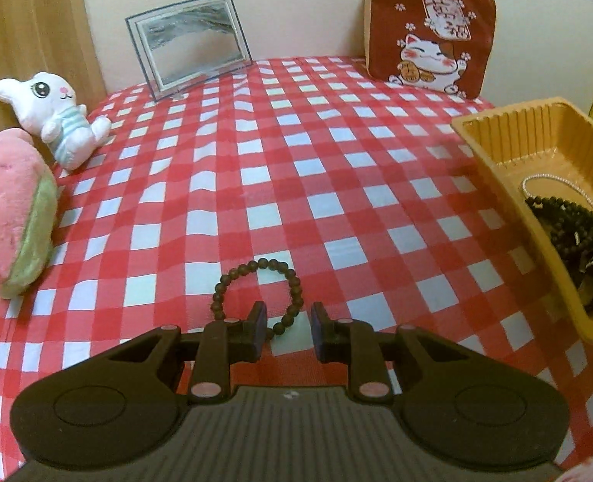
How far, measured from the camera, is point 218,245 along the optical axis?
22.0 centimetres

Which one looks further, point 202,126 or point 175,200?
point 202,126

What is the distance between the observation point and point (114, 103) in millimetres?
442

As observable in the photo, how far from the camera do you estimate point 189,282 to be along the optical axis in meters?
0.20

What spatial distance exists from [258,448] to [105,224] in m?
0.27

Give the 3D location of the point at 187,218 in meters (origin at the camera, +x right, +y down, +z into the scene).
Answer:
(-0.094, -0.019, 0.234)

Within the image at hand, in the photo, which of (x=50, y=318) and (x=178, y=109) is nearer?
(x=50, y=318)

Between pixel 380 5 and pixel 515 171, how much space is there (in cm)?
34.2

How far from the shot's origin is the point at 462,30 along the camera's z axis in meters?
0.33

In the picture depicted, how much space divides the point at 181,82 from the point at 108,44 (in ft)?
0.87

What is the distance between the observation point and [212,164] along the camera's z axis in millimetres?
283

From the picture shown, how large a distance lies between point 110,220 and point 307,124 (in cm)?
25.6

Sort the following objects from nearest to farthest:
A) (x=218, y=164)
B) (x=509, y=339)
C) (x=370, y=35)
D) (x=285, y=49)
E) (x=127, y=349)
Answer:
(x=127, y=349)
(x=509, y=339)
(x=218, y=164)
(x=370, y=35)
(x=285, y=49)

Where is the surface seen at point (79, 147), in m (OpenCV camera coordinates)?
(-0.267, -0.114, 0.263)

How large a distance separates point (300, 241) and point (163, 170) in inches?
7.12

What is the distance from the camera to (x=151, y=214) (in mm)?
243

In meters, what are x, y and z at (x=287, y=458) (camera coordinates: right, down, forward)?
(-0.001, 0.039, 0.040)

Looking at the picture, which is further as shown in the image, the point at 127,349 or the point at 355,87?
the point at 355,87

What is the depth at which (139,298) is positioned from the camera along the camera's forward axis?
18.8cm

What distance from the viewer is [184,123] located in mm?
360

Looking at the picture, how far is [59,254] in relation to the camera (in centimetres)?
21.2

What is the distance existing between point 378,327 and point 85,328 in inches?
8.42

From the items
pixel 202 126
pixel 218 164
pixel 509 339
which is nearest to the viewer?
pixel 509 339
